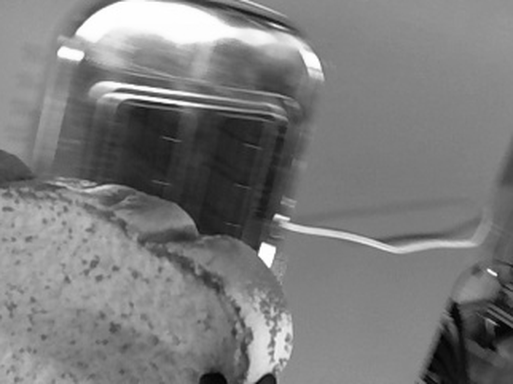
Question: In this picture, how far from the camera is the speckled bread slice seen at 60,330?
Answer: About 0.179 meters.

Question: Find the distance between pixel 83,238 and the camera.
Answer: About 0.169 meters.

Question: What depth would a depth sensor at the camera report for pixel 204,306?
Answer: About 0.151 meters.

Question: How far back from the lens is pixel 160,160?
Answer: About 0.309 meters.

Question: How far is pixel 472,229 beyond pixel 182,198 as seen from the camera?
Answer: About 0.502 meters.

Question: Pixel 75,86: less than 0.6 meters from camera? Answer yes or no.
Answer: Yes.

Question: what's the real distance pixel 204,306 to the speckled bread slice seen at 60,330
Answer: About 0.053 meters.

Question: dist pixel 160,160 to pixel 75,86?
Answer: About 0.061 meters.

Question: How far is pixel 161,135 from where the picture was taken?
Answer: About 0.301 meters.

